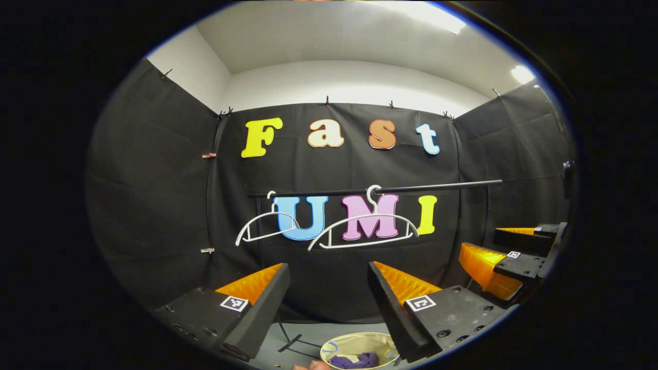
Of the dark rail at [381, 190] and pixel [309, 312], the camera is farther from pixel [309, 312].
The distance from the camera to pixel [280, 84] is 119.5 cm.
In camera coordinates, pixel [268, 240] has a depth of 94.2 cm.
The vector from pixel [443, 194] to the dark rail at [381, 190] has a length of 84.1 cm.
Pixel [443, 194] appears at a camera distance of 97.7 cm.
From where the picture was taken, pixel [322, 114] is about 106.7 cm away.
